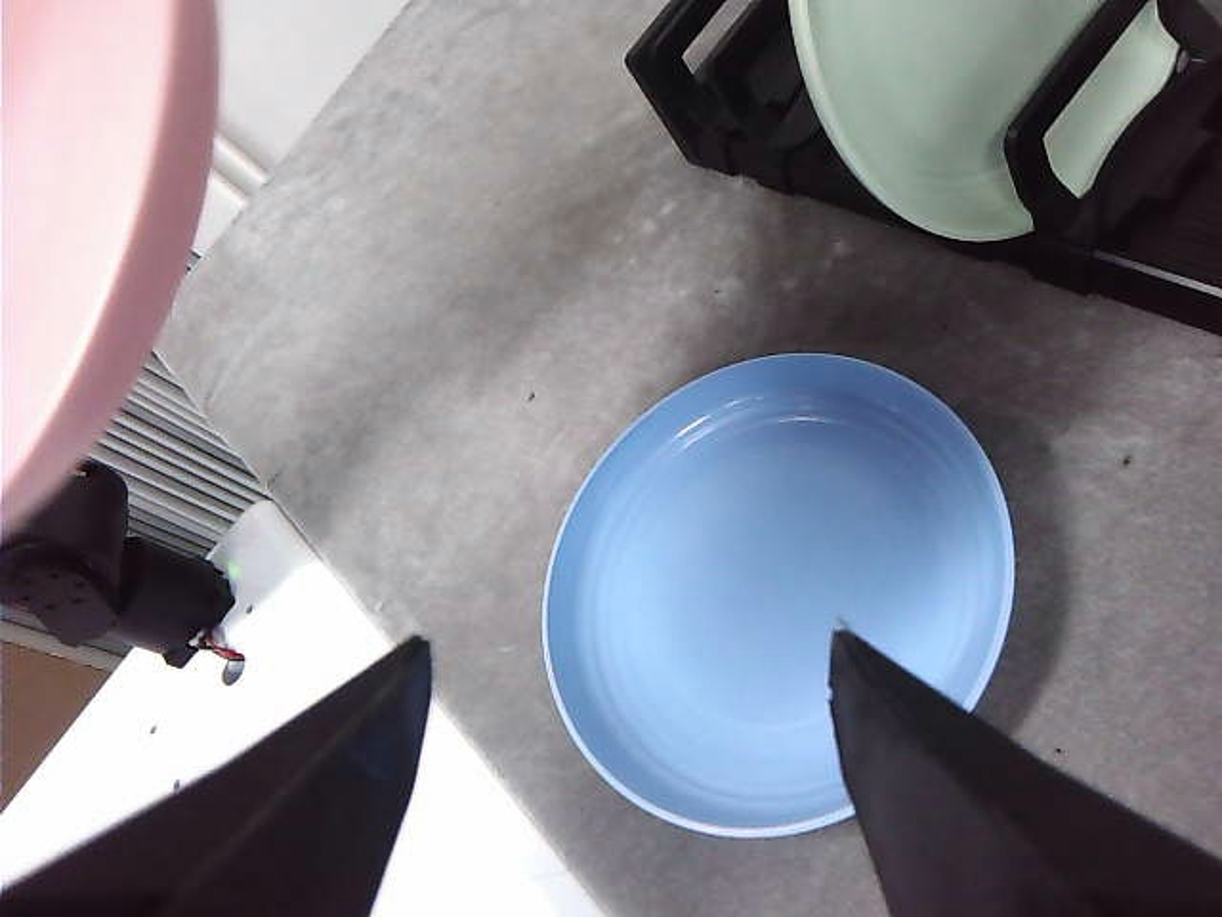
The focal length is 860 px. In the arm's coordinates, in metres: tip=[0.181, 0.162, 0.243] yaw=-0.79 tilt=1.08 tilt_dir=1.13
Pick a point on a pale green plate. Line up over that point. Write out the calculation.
Pale green plate: at (919, 85)
Spot straight below the gripper: (990, 886)
Gap right in the picture ≈ 0.053 m (as if seen from straight overhead; perspective puts the point's pixel left of the landing spot)
Gap up in the picture ≈ 0.254 m
Picture right, in the arm's axes = (cos(yaw), sin(yaw)) = (cos(-0.79), sin(-0.79)) = (0.704, -0.710)
Picture up, in the arm's axes = (-sin(yaw), cos(yaw)) = (0.710, 0.704)
Move = gap right × picture right + gap up × picture up = 0.053 × (0.704, -0.710) + 0.254 × (0.710, 0.704) = (0.218, 0.141) m
New position = tip + move = (0.181, 0.162) + (0.218, 0.141) = (0.399, 0.303) m
Distance to move = √(0.218² + 0.141²) = 0.260 m
Lined up already (within 0.02 m)? 0.260 ≥ 0.02, so no
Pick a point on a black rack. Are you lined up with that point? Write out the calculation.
Black rack: at (1138, 239)
Spot straight below the gripper: (990, 886)
Gap right in the picture ≈ 0.109 m
Gap up in the picture ≈ 0.217 m
Picture right, in the arm's axes = (cos(yaw), sin(yaw)) = (cos(-0.79), sin(-0.79)) = (0.704, -0.710)
Picture up, in the arm's axes = (-sin(yaw), cos(yaw)) = (0.710, 0.704)
Move = gap right × picture right + gap up × picture up = 0.109 × (0.704, -0.710) + 0.217 × (0.710, 0.704) = (0.231, 0.075) m
New position = tip + move = (0.181, 0.162) + (0.231, 0.075) = (0.412, 0.237) m
Distance to move = √(0.231² + 0.075²) = 0.243 m
Lined up (within 0.02 m)? 0.243 ≥ 0.02, so no
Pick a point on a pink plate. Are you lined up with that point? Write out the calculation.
Pink plate: at (107, 81)
Spot straight below the gripper: (990, 886)
Gap right in the picture ≈ -0.093 m
Gap up in the picture ≈ 0.126 m
Picture right, in the arm's axes = (cos(yaw), sin(yaw)) = (cos(-0.79), sin(-0.79)) = (0.704, -0.710)
Picture up, in the arm's axes = (-sin(yaw), cos(yaw)) = (0.710, 0.704)
Move = gap right × picture right + gap up × picture up = -0.093 × (0.704, -0.710) + 0.126 × (0.710, 0.704) = (0.024, 0.155) m
New position = tip + move = (0.181, 0.162) + (0.024, 0.155) = (0.205, 0.317) m
Distance to move = √(0.024² + 0.155²) = 0.157 m
Lined up (within 0.02 m)? 0.157 ≥ 0.02, so no
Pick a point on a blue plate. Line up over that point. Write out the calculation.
Blue plate: at (799, 495)
Spot straight below the gripper: (990, 886)
Gap right in the picture ≈ -0.042 m
Gap up in the picture ≈ 0.151 m
Picture right, in the arm's axes = (cos(yaw), sin(yaw)) = (cos(-0.79), sin(-0.79)) = (0.704, -0.710)
Picture up, in the arm's axes = (-sin(yaw), cos(yaw)) = (0.710, 0.704)
Move = gap right × picture right + gap up × picture up = -0.042 × (0.704, -0.710) + 0.151 × (0.710, 0.704) = (0.078, 0.136) m
New position = tip + move = (0.181, 0.162) + (0.078, 0.136) = (0.259, 0.298) m
Distance to move = √(0.078² + 0.136²) = 0.157 m
Lined up already (within 0.02 m)? 0.157 ≥ 0.02, so no
